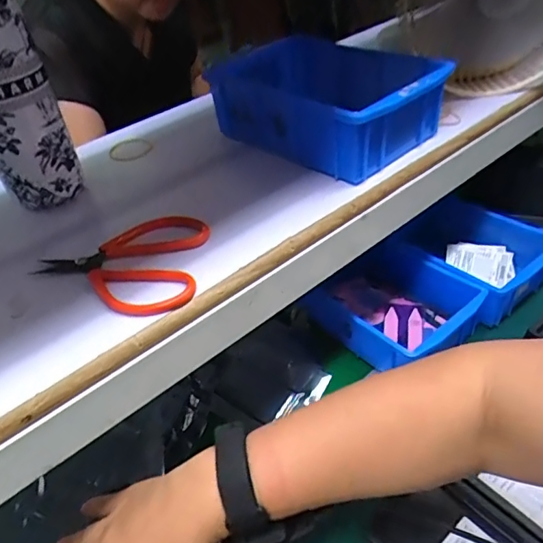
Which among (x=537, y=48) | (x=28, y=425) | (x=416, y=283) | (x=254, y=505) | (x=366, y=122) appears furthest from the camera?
(x=416, y=283)

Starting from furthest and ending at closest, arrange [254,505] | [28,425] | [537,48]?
[537,48] → [254,505] → [28,425]

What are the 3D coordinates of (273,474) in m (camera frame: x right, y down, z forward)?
(0.002, 0.135, 0.336)

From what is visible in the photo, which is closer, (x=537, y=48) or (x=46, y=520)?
(x=46, y=520)

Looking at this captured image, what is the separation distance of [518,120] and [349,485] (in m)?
0.41

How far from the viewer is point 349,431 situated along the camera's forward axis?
33.7 cm

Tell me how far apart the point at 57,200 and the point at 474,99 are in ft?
1.36

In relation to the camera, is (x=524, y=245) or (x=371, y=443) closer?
(x=371, y=443)

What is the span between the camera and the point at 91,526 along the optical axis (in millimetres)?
408

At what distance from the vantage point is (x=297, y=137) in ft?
1.43

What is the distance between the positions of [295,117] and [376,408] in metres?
0.24

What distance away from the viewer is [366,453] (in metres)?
0.34

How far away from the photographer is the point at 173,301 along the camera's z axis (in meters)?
0.33

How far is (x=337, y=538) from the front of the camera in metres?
0.41

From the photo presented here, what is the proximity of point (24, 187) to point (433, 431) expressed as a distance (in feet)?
1.21

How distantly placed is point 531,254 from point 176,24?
72.5 cm

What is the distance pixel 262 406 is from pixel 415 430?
22.6 centimetres

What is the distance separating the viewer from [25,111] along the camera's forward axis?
39.0 cm

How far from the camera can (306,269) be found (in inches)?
20.07

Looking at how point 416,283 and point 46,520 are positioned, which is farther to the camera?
point 416,283

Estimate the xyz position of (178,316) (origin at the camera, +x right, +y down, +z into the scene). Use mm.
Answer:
(-60, 29, 325)

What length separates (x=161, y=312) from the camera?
1.065ft

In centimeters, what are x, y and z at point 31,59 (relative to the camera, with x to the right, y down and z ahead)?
(-18.2, -16.1, 38.3)
